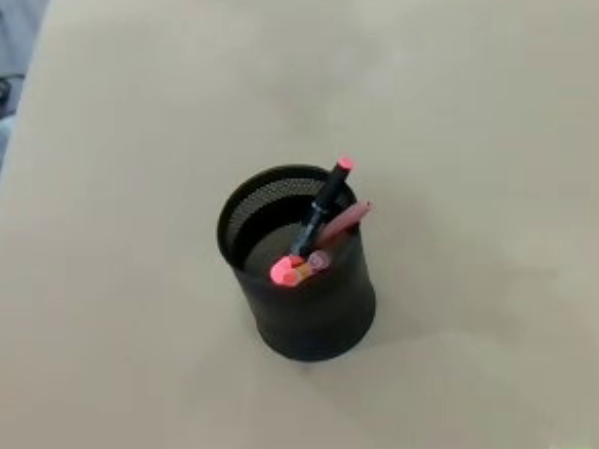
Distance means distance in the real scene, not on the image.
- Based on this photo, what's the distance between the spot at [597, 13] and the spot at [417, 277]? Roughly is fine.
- 323 mm
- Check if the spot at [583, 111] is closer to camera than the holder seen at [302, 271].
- no
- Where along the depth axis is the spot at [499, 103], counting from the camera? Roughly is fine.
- 576 mm
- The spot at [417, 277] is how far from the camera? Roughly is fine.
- 498 mm
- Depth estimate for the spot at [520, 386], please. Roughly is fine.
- 441 mm
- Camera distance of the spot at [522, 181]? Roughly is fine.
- 531 mm
